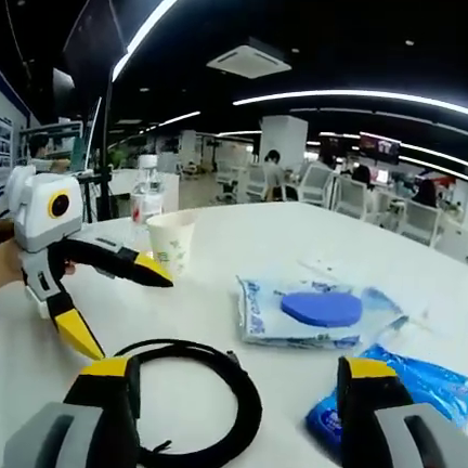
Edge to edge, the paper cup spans 5.7 centimetres.
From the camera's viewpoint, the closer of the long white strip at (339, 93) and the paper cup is the paper cup.
